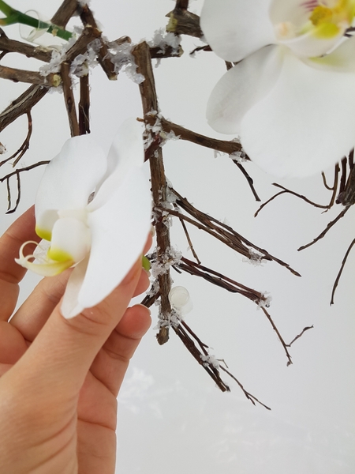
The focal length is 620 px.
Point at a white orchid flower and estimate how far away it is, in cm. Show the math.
Location: (93, 219)
Opposite edges: (66, 317), (126, 121)
Size in pixels = √((126 − 66)² + (317 − 121)²) = 205 px
Physical size ≈ 7.9 cm
Depth = focal length × physical size ÷ size in pixels = 620 × 7.9 ÷ 205 = 23.9 cm
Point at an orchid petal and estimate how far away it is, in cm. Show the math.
Location: (116, 238)
Opposite edges: (89, 306), (141, 170)
Size in pixels = √((141 − 89)² + (306 − 170)²) = 146 px
Physical size ≈ 5.0 cm
Depth = focal length × physical size ÷ size in pixels = 620 × 5.0 ÷ 146 = 21.2 cm
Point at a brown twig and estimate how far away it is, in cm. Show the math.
Location: (155, 182)
Opposite edges: (143, 42), (167, 338)
Size in pixels = √((167 − 143)² + (338 − 42)²) = 297 px
Physical size ≈ 13.7 cm
Depth = focal length × physical size ÷ size in pixels = 620 × 13.7 ÷ 297 = 28.6 cm
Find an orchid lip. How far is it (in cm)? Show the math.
Location: (42, 267)
Opposite edges: (15, 258), (69, 267)
Size in pixels = √((69 − 15)² + (267 − 258)²) = 55 px
Physical size ≈ 2.1 cm
Depth = focal length × physical size ÷ size in pixels = 620 × 2.1 ÷ 55 = 23.7 cm
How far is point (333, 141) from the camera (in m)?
0.213
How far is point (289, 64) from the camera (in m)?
0.222
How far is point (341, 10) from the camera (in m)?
0.208
